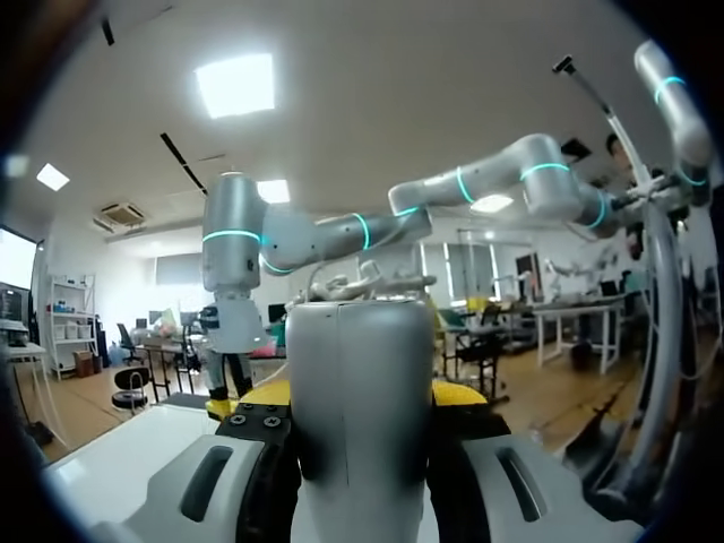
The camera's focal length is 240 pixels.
Measured from the camera, the spot at pixel (475, 372) is 8.4 ft away.
In terms of distance to the camera, between the spot at pixel (429, 131) and the spot at pixel (182, 239) the larger belongs to the spot at pixel (182, 239).
The camera sees the spot at pixel (421, 121) at a depth of 6.2 ft.
In camera coordinates, the spot at pixel (491, 277) has a depth of 14.7 ft.
Measured point to point, the spot at pixel (546, 322) and the spot at pixel (182, 239) are 23.0 ft apart.
A straight line from the spot at pixel (421, 121) to the spot at pixel (429, 131) would be 0.6 ft long.
